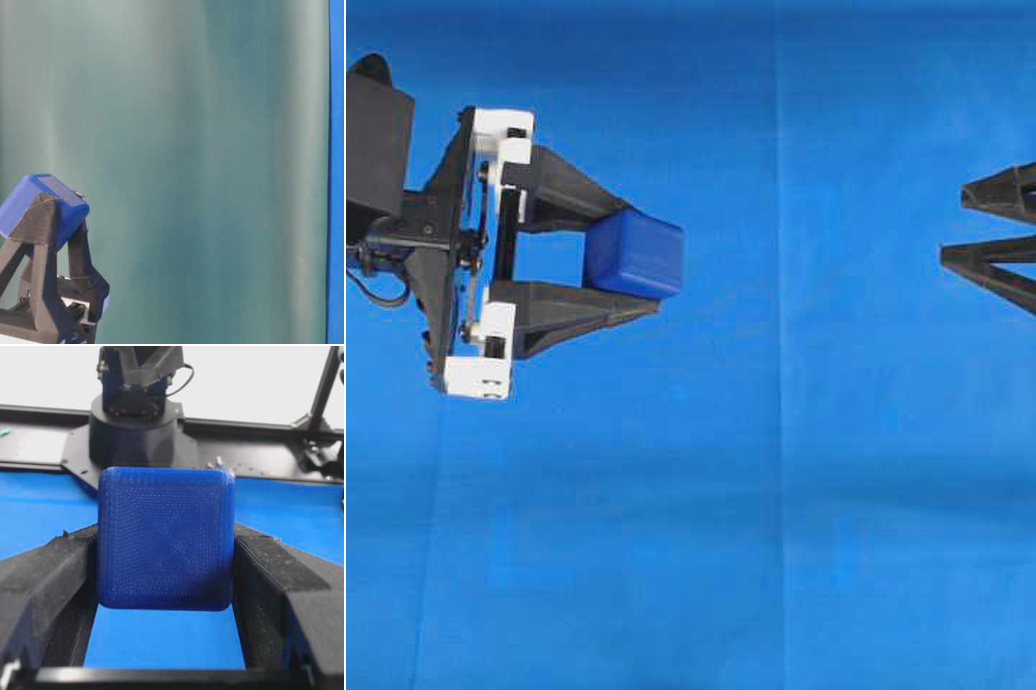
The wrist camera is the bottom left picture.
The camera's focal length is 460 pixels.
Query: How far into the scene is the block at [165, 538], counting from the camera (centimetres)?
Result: 12.8 cm
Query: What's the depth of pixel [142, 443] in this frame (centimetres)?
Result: 61.2 cm
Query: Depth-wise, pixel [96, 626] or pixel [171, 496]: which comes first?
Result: Pixel [171, 496]
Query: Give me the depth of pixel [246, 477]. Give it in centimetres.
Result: 66.4 cm
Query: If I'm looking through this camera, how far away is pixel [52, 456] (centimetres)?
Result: 70.2 cm
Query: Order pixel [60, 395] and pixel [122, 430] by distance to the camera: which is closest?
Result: Pixel [122, 430]
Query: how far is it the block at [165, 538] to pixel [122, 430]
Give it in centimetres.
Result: 49.1 cm
